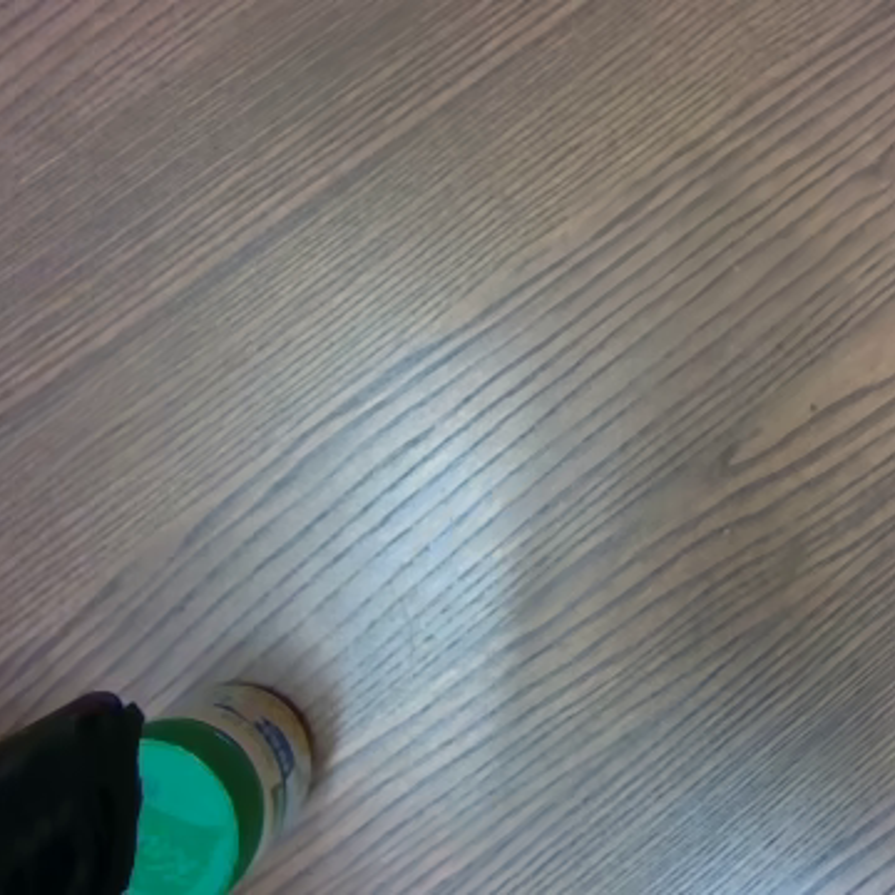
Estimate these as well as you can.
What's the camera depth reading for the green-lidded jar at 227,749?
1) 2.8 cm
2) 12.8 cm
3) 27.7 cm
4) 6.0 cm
3) 27.7 cm
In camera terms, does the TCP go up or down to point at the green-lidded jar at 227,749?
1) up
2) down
2) down
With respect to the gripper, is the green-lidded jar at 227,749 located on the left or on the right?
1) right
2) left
2) left
